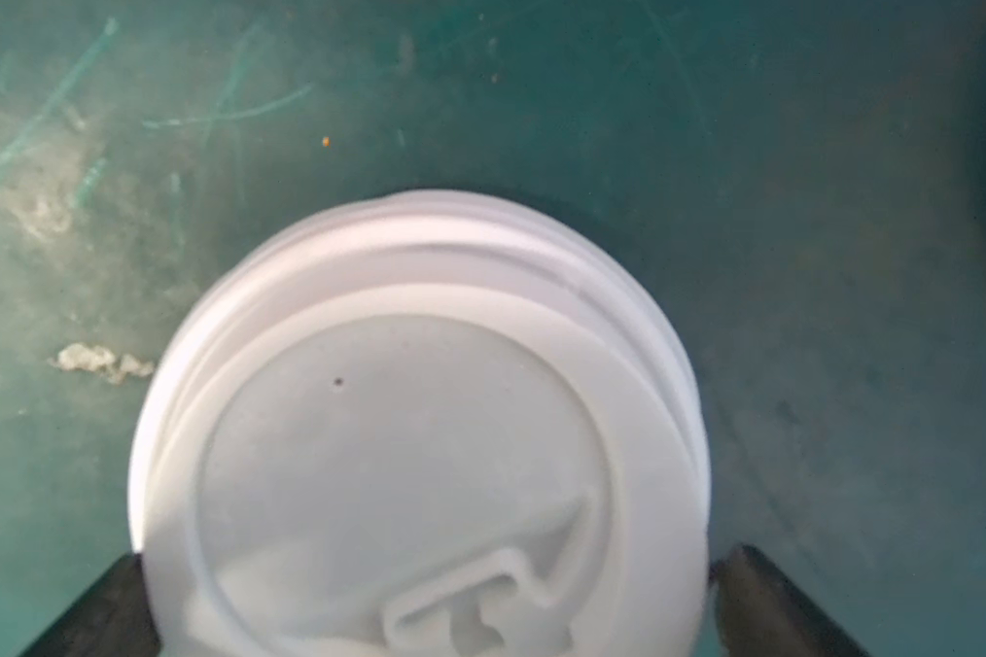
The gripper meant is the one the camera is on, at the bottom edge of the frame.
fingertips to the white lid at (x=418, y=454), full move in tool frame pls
Left by 0.1 cm, up by 2.5 cm, forward by 0.3 cm.

